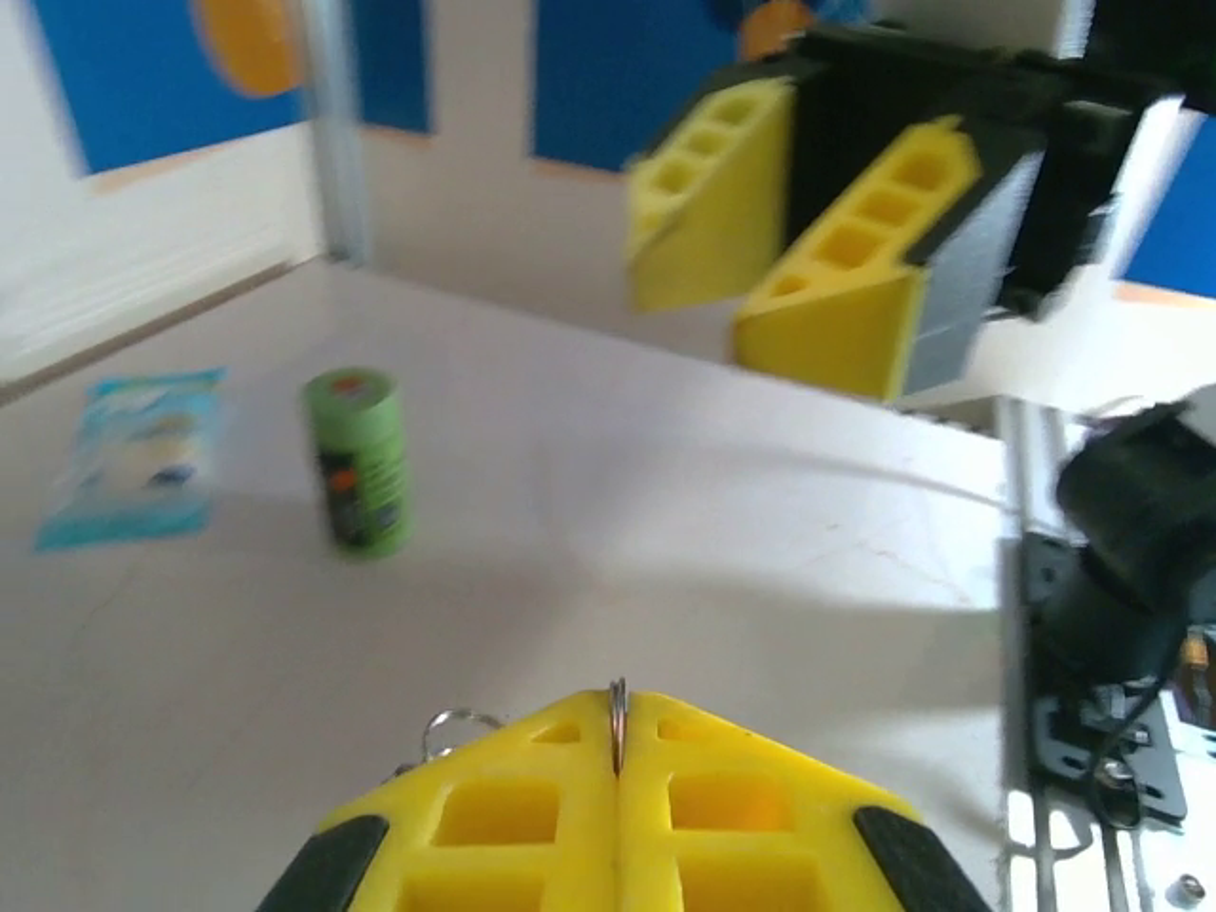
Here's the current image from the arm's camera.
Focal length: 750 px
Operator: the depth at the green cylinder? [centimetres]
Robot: ~39.8 cm.
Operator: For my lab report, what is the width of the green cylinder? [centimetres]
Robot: ~4.6 cm.
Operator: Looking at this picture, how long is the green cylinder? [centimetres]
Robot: ~11.4 cm.
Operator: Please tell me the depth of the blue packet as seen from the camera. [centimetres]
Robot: ~47.7 cm.
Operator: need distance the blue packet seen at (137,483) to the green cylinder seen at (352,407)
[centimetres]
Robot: ~19.0 cm.
